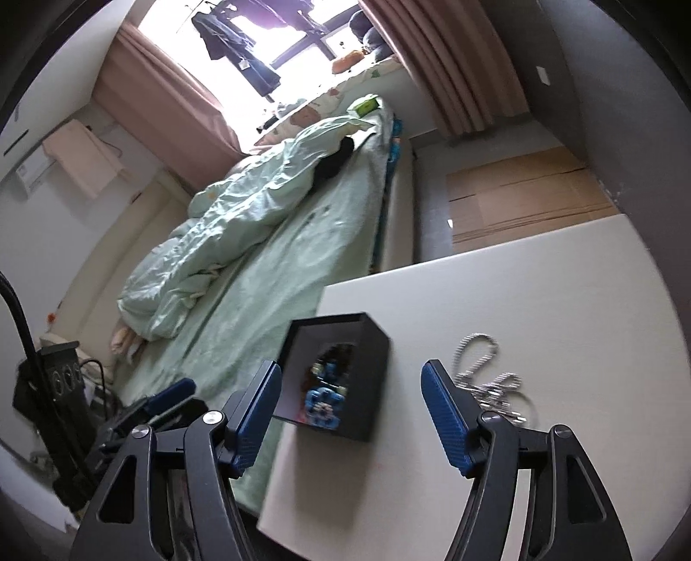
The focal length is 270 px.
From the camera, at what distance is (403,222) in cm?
82.3

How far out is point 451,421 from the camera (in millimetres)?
77

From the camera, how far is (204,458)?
5.4 centimetres

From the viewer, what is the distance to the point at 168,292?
844 millimetres

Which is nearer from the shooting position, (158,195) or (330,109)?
(330,109)

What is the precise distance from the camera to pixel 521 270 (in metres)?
0.232

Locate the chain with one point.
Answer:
(494,392)

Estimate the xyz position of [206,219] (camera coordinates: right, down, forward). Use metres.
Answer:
(-0.672, -0.371, 1.090)

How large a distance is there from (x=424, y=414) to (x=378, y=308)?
144 millimetres

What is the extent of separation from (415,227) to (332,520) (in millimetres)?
1067

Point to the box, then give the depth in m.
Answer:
(337,380), 0.244 m

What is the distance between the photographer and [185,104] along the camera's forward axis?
1.213 m

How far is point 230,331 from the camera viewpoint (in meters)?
0.506

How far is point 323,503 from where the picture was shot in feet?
0.662

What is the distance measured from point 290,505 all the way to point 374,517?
0.100m

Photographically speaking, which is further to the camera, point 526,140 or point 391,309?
point 526,140

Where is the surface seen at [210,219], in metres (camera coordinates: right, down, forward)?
(-0.641, -0.363, 1.075)

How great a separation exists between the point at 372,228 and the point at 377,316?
1.138 ft

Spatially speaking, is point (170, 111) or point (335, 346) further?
point (170, 111)
